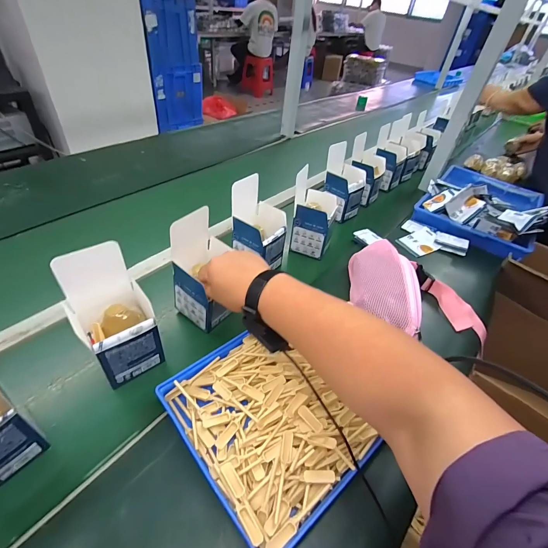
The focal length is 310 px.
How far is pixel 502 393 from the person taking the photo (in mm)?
719

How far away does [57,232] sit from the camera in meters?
0.756

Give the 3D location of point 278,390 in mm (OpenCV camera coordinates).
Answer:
(6, 154, 405)

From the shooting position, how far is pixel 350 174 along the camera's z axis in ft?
2.709

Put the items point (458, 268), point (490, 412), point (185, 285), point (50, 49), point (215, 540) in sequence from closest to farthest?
point (490, 412)
point (215, 540)
point (185, 285)
point (458, 268)
point (50, 49)

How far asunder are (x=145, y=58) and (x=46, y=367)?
2.155 m

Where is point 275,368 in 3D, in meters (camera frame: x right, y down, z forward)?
(0.002, 0.136, 0.439)

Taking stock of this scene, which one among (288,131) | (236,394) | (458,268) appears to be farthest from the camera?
(288,131)

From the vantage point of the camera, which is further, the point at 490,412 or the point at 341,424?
the point at 341,424

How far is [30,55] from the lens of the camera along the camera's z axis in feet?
5.294

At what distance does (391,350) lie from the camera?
0.271 m

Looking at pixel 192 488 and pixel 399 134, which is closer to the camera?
pixel 192 488

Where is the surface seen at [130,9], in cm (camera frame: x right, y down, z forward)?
(-85.3, -156.5, 181.4)

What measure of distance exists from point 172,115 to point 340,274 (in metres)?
2.207

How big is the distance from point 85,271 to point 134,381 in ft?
0.588

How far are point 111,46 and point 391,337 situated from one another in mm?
2392

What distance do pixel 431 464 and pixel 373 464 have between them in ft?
0.612

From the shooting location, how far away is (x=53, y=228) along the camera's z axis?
0.761m

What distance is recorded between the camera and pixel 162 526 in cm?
33.5

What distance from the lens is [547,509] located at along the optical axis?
169mm

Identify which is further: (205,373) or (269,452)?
(205,373)

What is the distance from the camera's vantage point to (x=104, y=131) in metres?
2.049

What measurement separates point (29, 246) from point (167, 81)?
76.40 inches
